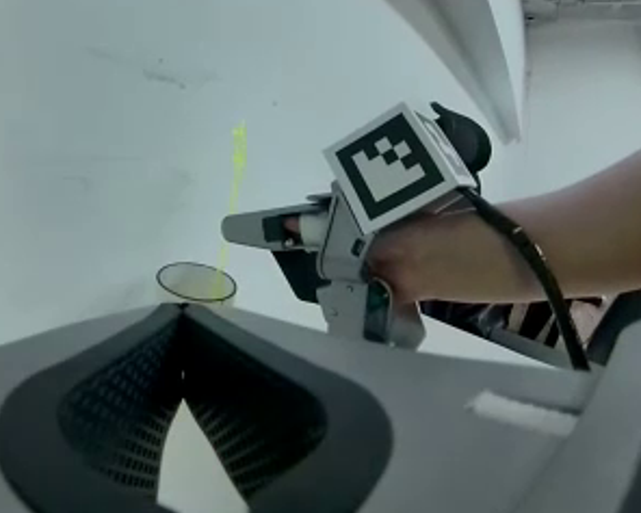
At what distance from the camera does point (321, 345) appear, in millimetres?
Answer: 99mm.
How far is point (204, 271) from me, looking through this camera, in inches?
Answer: 12.6in.
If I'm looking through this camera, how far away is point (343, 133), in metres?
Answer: 0.567m.
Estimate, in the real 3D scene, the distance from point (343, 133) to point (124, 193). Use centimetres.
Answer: 40.8cm.
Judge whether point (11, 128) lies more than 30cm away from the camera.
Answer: No.
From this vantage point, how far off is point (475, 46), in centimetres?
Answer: 118.0cm.
